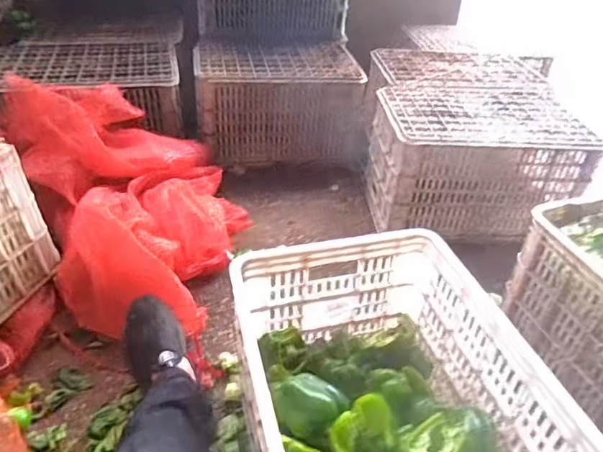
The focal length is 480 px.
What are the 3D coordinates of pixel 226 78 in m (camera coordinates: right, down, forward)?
(-0.212, -0.416, 1.360)

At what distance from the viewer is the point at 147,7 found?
80.09 inches

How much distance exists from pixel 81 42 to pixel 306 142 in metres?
0.80

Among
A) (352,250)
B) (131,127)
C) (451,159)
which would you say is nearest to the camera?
(352,250)

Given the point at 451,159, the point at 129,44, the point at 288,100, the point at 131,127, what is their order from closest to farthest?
the point at 451,159
the point at 131,127
the point at 288,100
the point at 129,44

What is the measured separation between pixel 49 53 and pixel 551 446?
5.407 ft

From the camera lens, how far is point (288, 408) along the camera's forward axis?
67.4cm

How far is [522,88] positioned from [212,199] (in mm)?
904

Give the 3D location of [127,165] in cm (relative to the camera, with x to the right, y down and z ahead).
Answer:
(-41.8, -14.4, 116.2)

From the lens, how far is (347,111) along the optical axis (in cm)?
144.9

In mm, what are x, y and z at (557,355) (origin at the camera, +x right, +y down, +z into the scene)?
(456, 232, 862)

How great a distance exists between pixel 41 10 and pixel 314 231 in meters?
1.43

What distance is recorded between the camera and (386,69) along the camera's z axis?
1418 mm

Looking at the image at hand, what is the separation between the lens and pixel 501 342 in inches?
25.31

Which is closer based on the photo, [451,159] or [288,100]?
[451,159]

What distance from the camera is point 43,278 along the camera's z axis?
1.03 m

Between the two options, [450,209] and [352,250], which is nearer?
[352,250]

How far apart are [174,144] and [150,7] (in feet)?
3.52

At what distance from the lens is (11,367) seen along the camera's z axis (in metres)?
0.89

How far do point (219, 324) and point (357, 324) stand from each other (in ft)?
0.97

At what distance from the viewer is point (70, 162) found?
45.03 inches

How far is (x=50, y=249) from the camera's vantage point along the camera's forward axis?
1033 millimetres
